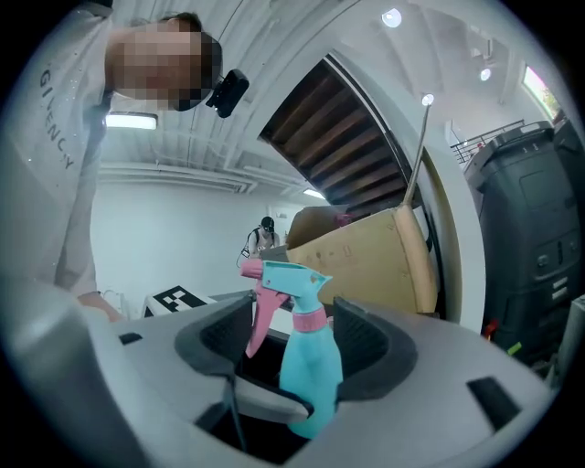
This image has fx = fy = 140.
Question: What depth would a depth sensor at the camera report for the spot at (249, 207) in m? Just the number.
Answer: 2.86

Question: What depth would a depth sensor at the camera report for the spot at (415, 278) in m? Just the number.
Answer: 0.26

Question: What depth would a depth sensor at the camera report for the spot at (172, 237) in m? Just the number.
Answer: 1.86

